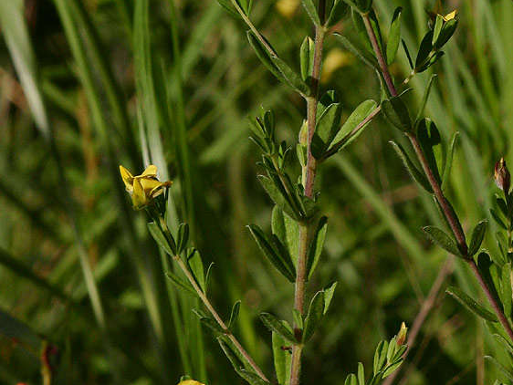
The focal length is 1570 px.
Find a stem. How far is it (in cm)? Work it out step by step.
Pixel: (209, 306)
Endpoints: (158, 218), (262, 379)
Size in pixels = √((262 - 158)² + (379 - 218)²) = 192 px
Actual size ≈ 3.9 cm
Depth = focal length · actual size / size in pixels = 1570 · 3.9 / 192 = 31.9 cm
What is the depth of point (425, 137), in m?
0.32
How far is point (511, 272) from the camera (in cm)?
32.3
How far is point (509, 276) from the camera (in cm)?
32.5
